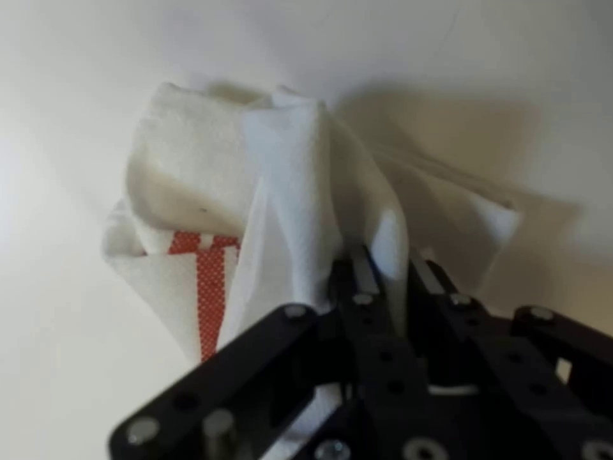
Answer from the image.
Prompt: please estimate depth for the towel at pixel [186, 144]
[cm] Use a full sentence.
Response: In this image, the depth of the towel at pixel [186, 144] is roughly 17.3 centimetres.

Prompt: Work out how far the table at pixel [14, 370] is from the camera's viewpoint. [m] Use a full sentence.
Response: Measured from the camera, the table at pixel [14, 370] is 0.213 metres away.

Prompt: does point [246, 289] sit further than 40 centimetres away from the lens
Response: No.

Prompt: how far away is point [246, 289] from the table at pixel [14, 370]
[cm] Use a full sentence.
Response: In the real scene, the table at pixel [14, 370] and point [246, 289] are separated by 13.1 centimetres, point to point.

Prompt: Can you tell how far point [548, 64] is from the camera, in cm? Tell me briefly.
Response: In camera coordinates, point [548, 64] has a depth of 17.6 centimetres.

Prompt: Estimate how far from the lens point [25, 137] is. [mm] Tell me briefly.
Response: The distance from the camera to point [25, 137] is 194 millimetres.

